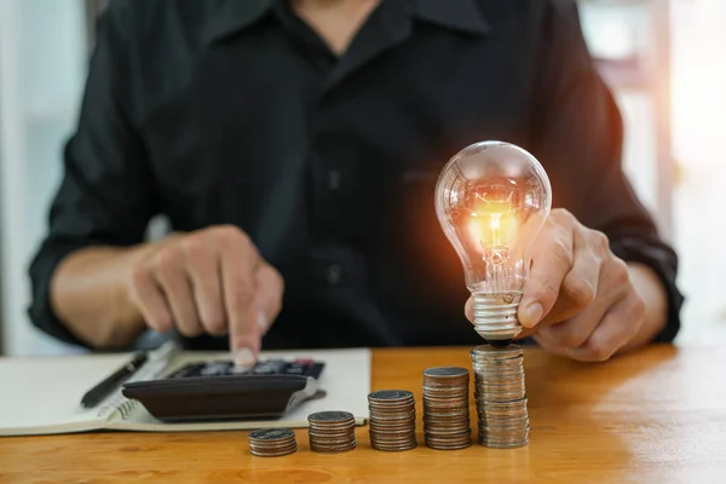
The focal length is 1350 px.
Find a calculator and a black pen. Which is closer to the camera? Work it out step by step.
Calculator: at (229, 391), depth ≈ 75.6 cm
Black pen: at (113, 381), depth ≈ 84.7 cm
Compare the depths: 75.6 < 84.7
Closer to the camera: calculator
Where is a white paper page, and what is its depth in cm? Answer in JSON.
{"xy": [333, 380], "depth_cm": 86.8}
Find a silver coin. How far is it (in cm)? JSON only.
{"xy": [329, 416], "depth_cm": 71.8}
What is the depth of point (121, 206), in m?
1.229
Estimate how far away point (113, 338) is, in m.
1.107
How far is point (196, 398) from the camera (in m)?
0.760
